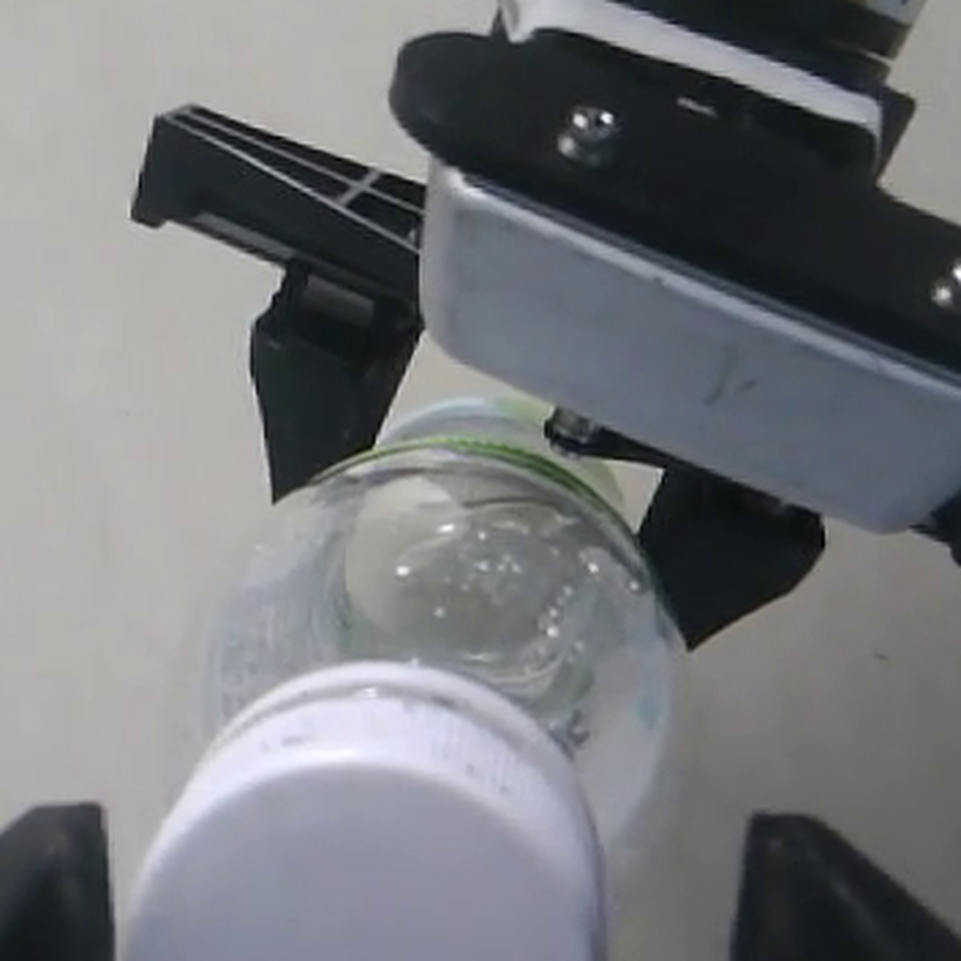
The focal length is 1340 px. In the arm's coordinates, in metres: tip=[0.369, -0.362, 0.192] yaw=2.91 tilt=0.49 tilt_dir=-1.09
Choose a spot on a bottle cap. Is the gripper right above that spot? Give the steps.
Bottle cap: pixel (366, 956)
Spot straight below the gripper: (440, 909)
Error right in the image ≈ 0.000 m
Error up in the image ≈ 0.001 m
Image right, in the arm's axes = (cos(yaw), sin(yaw)) = (cos(2.91), sin(2.91)) = (-0.973, 0.230)
Image up, in the arm's axes = (-sin(yaw), cos(yaw)) = (-0.230, -0.973)
Move = error right × image right + error up × image up = 0.000 × (-0.973, 0.230) + 0.001 × (-0.230, -0.973) = (0.000, -0.001) m
Target = tip + move = (0.369, -0.362) + (0.000, -0.001) = (0.369, -0.363) m
Length of the move = √(0.000² + (-0.001)²) = 0.001 m
Lined up (within 0.02 m)? 0.001 < 0.02, so yes
